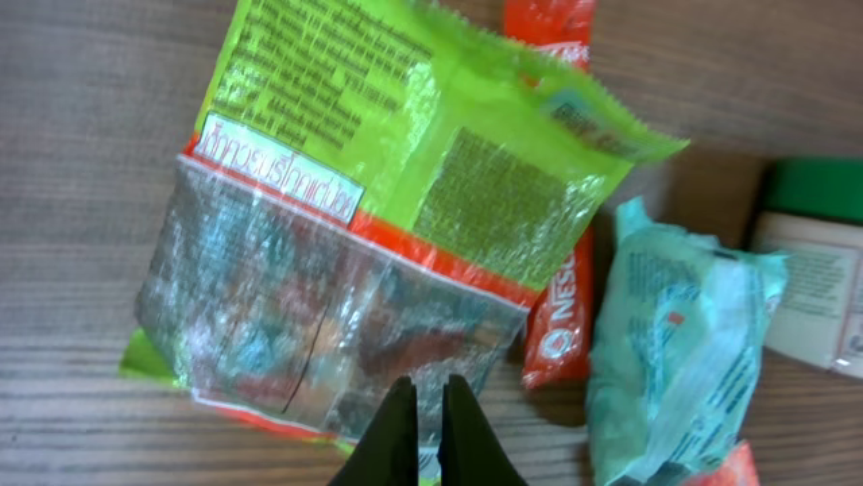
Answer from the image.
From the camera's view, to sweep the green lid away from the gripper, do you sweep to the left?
no
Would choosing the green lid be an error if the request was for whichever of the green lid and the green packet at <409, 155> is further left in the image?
yes
